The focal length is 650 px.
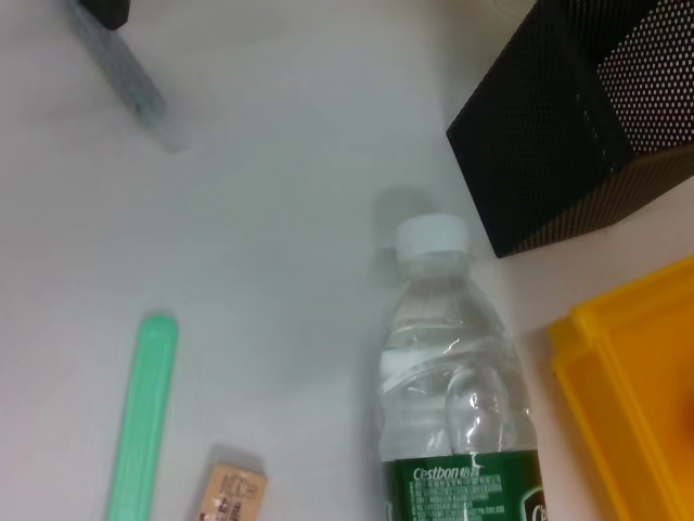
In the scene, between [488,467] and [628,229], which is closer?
[488,467]

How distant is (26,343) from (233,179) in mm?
110

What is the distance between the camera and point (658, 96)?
11.18 inches

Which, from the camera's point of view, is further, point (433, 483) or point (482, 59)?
point (482, 59)

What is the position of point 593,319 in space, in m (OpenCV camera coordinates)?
(0.088, 0.021, 0.245)

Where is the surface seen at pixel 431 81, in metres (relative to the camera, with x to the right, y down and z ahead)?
(0.039, -0.093, 0.340)

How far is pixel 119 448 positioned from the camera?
0.849 feet

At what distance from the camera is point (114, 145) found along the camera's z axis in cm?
29.6

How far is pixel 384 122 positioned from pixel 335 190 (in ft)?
0.151

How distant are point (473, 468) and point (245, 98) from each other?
197mm

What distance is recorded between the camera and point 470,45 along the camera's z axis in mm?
351

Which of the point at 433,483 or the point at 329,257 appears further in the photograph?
the point at 329,257

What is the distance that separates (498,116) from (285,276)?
0.116 meters

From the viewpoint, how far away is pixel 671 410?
0.307m

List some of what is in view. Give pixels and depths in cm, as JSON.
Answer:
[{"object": "eraser", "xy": [230, 495], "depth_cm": 25.5}, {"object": "art knife", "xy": [141, 411], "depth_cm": 26.3}, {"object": "bottle", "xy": [461, 402], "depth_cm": 23.8}]

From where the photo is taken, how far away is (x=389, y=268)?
0.999ft

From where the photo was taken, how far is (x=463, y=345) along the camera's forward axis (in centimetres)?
25.1

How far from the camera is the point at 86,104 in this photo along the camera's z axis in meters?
0.299
